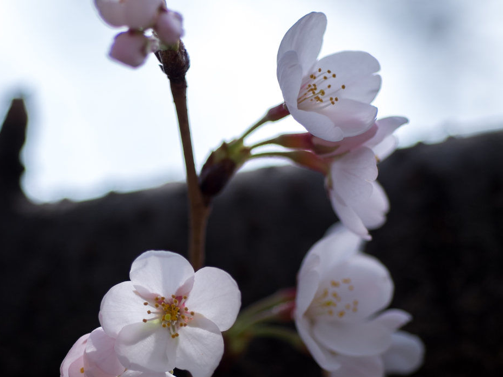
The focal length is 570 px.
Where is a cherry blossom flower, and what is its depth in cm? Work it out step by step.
Pixel: (171, 315)
Edges: (99, 319), (238, 308)
Apparent span = √((238 − 99)² + (319 − 308)²) = 139 px
True span ≈ 3.2 cm
Distance from the camera = focal length × true span / apparent span = 570 × 3.2 / 139 = 13.1 cm
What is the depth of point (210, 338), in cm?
12.7
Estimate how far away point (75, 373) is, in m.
0.12
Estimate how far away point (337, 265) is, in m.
0.18
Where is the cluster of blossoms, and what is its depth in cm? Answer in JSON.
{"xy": [149, 356], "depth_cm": 12.5}
